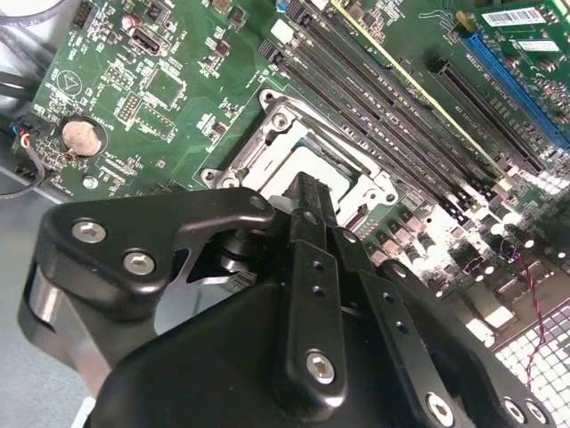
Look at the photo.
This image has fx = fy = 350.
Distance, the point at column 246, row 109 to the point at column 260, row 279 in inches? Digits only.
Answer:
4.4
Distance, the point at column 362, row 167 to the point at column 179, row 353 in inches? Digits only.
Answer:
6.7
Distance, the point at column 140, row 303 to the point at column 527, row 331 in inches? Digits only.
Answer:
9.8
Depth to the point at column 527, row 331, please. (in inches) Digits only.
Answer:
8.8
Of the point at column 179, row 353 and the point at column 362, row 167, which sits deeper in the scene?
Answer:
point at column 362, row 167
Which is further off, the point at column 246, row 109 or the point at column 260, row 279?
Answer:
point at column 246, row 109
Depth estimate for the point at column 140, row 303, please. (in inches) Digits only.
Answer:
2.6
Estimate how far from the lens the point at column 30, row 182 is. (in inches) Digits only.
Answer:
7.9
